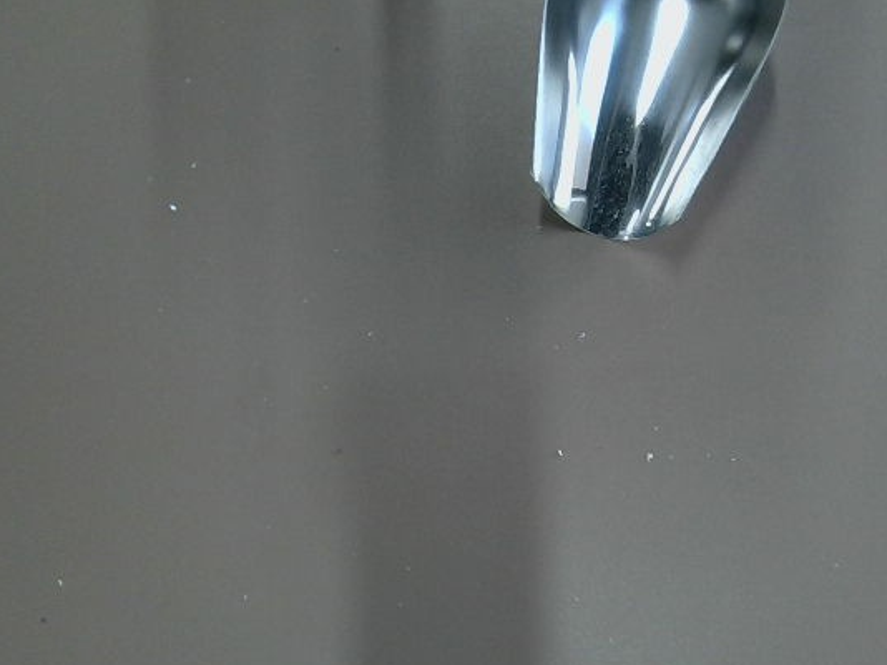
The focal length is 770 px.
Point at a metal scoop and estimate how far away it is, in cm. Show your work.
Position in the image: (651, 54)
Opposite edges: (539, 94), (739, 107)
Apparent span = sqrt((739 - 539)^2 + (107 - 94)^2) = 200 px
Actual span ≈ 8.5 cm
Distance = focal length * actual span / apparent span = 770 * 8.5 / 200 = 32.7 cm
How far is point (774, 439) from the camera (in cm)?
34.4
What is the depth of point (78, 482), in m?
0.39
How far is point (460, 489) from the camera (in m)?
0.36
